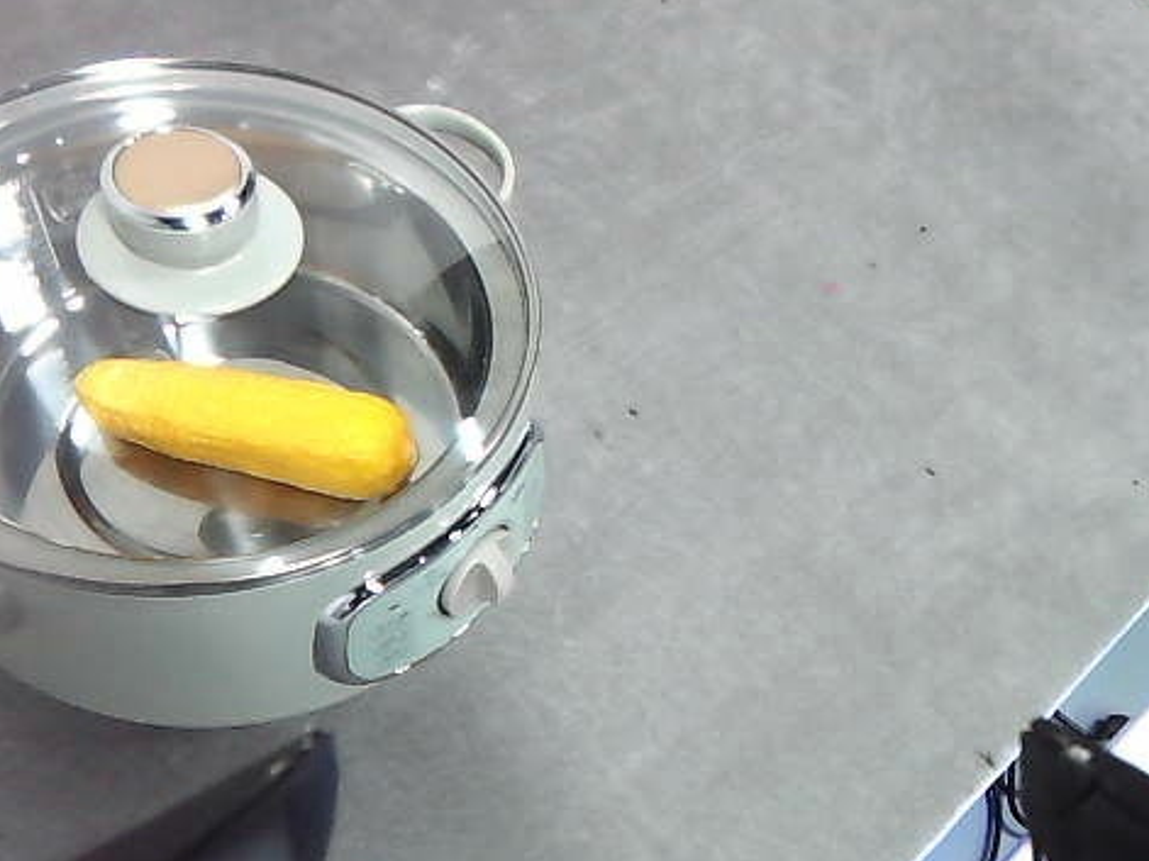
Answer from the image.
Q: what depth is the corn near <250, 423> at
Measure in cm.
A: Estimated at 42.1cm.
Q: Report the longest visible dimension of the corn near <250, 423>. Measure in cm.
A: It measures roughly 13.2cm.
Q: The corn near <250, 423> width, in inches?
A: Maybe 1.6in.
